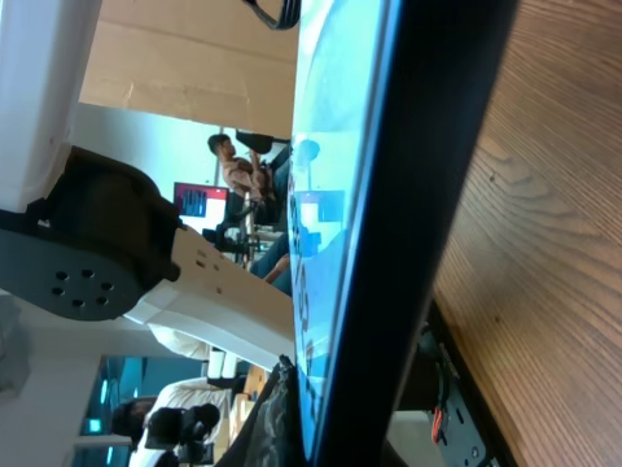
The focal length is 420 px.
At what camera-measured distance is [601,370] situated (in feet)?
0.965

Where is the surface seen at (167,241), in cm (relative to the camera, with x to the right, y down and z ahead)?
(-9.8, 0.6, 29.2)

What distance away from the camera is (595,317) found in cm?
30.4

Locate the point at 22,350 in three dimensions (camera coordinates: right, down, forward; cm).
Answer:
(-273.2, 111.3, 404.5)

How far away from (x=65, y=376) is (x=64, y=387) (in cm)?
10.4

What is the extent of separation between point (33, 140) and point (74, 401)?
187.81 inches

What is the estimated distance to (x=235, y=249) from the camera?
2.818 metres

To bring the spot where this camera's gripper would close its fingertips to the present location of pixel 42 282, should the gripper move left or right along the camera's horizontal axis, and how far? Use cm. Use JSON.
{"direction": "left", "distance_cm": 16.0}

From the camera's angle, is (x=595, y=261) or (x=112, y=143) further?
(x=112, y=143)

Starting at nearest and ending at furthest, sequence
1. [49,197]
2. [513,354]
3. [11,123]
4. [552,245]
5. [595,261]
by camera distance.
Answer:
[11,123] → [49,197] → [595,261] → [552,245] → [513,354]

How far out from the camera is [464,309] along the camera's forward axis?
0.460 metres

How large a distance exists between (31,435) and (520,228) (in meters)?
4.696

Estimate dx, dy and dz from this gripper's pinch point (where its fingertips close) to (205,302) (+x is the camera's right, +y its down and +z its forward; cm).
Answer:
(-7.7, 1.5, 20.6)

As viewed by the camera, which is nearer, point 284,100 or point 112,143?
point 284,100

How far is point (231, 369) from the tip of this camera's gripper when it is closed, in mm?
1949

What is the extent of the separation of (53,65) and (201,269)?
15.7cm

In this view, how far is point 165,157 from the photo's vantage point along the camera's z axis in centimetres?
336.8

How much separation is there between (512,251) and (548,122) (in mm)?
121

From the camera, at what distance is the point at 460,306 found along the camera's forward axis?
46.8 cm

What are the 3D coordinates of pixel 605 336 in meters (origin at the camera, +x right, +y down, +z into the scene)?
(0.212, 0.074, 0.293)

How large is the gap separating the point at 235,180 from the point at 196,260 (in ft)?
9.482

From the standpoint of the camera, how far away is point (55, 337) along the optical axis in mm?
4256

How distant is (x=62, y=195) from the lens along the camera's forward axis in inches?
10.02

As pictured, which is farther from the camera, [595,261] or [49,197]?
[595,261]

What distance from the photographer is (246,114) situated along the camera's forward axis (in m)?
0.825

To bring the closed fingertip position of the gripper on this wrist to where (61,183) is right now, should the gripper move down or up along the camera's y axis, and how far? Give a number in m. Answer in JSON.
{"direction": "up", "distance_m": 0.065}

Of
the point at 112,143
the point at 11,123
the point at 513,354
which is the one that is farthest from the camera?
the point at 112,143
